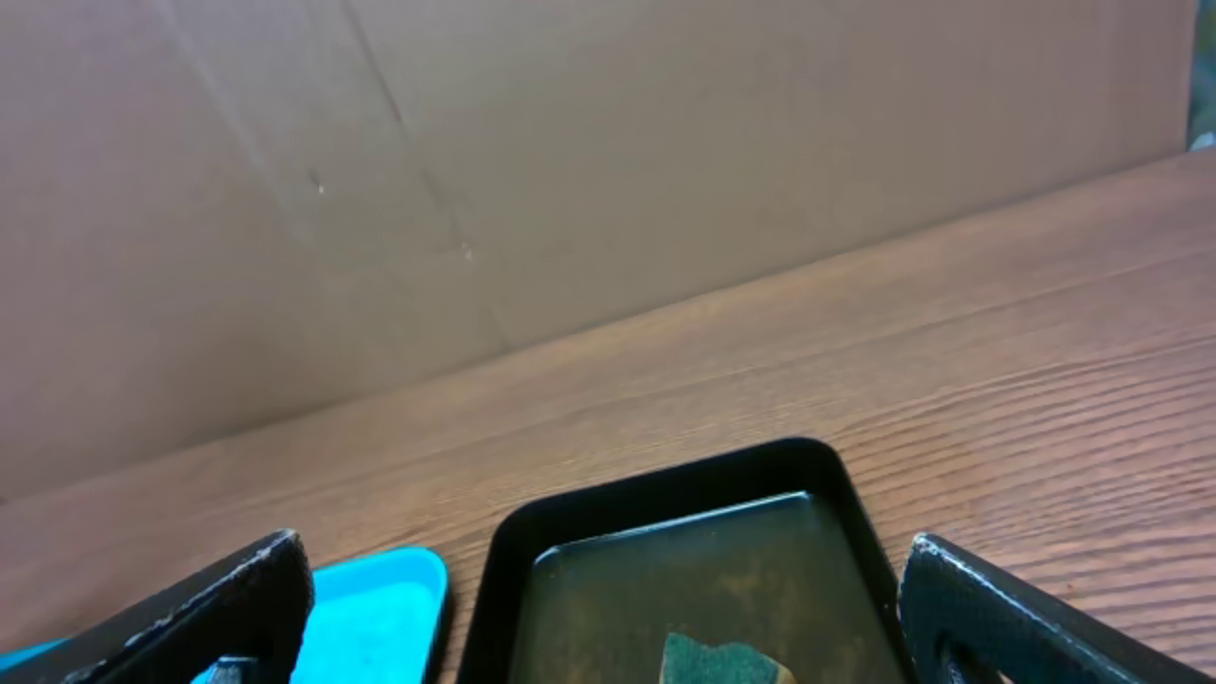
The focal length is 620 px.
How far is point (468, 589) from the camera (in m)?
0.368
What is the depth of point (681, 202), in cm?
58.4
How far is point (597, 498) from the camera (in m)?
0.347
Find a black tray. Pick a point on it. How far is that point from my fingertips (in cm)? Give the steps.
Where the fingertips would meet: pixel (600, 566), depth ≈ 9.5 cm
Black tray: pixel (719, 550), depth ≈ 32.5 cm
Ahead = object depth − fingertip depth = 32.5 − 9.5 = 23.0 cm
Right of the fingertips ≈ 6.2 cm
Down from the fingertips ≈ 7.6 cm
Straight-line distance = √(ahead² + right² + down²) = √(23.0² + 6.2² + 7.6²) = 25.0 cm
